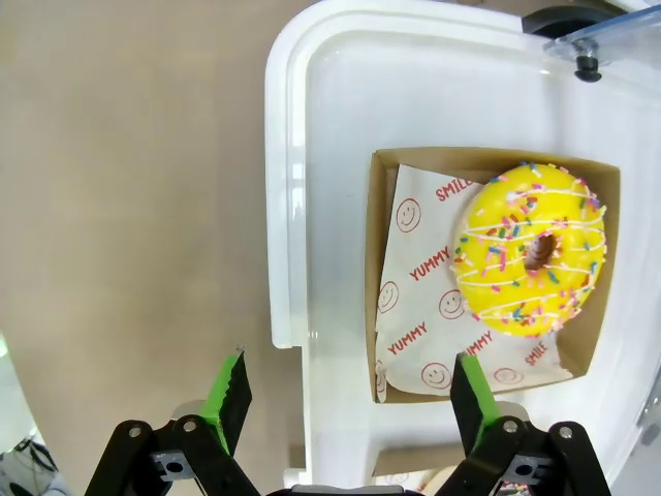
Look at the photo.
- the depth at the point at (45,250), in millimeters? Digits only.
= 209
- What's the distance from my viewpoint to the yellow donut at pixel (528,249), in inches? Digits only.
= 6.6
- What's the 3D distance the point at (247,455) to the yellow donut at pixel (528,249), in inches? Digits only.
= 9.2
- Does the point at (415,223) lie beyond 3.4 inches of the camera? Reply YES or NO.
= YES
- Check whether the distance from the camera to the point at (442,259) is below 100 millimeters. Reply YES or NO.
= NO
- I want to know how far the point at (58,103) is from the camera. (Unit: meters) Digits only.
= 0.183
